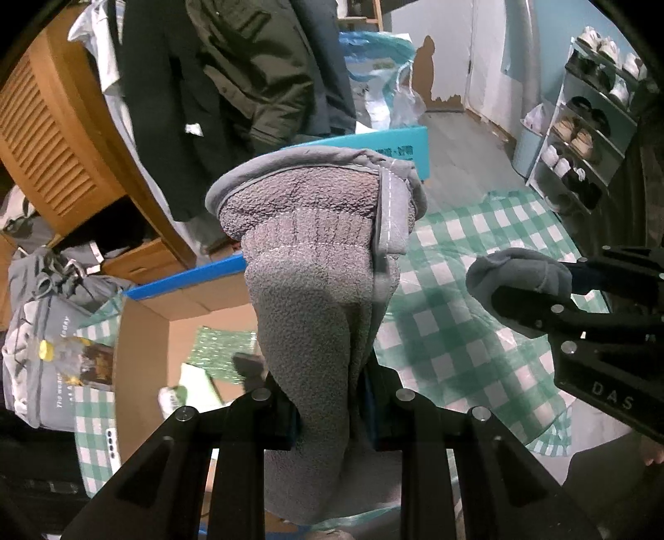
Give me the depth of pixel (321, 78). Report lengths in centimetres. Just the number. 39.5
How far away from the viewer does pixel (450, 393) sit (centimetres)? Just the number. 28.1
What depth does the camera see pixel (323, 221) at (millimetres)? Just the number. 80
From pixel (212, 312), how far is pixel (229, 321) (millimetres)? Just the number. 37
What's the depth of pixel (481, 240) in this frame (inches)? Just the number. 15.4
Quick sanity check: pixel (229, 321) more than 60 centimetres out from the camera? no
